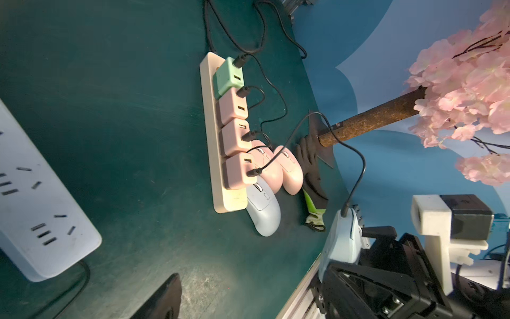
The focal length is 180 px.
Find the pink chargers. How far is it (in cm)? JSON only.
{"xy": [234, 138], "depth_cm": 23.3}
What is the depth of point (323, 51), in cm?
58.2
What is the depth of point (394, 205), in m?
0.59
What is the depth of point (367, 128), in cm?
45.9
